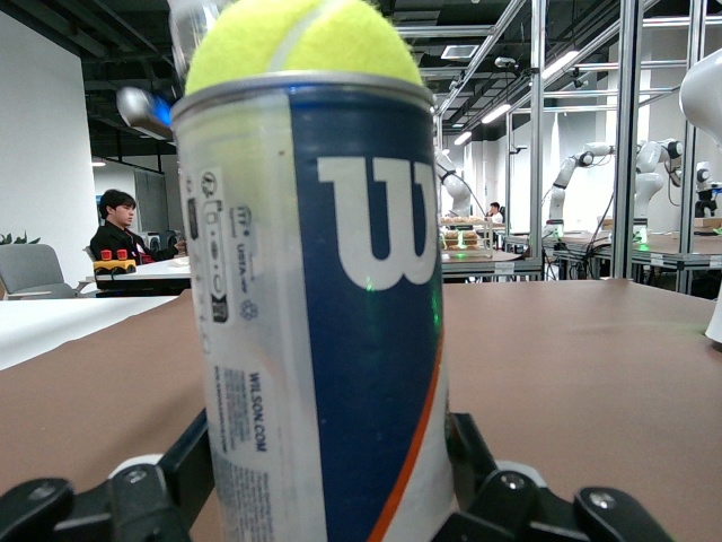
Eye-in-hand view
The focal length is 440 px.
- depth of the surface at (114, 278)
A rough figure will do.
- It's about 1792mm away.
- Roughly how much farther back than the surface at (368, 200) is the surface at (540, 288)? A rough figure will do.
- It's 987mm deeper.
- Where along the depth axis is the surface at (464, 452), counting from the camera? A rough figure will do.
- I'd say 127mm.
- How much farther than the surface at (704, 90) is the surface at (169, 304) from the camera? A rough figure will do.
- Around 544mm, I think.
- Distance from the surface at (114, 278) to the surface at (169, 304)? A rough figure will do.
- Roughly 920mm.
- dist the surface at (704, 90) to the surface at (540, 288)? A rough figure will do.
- ~624mm
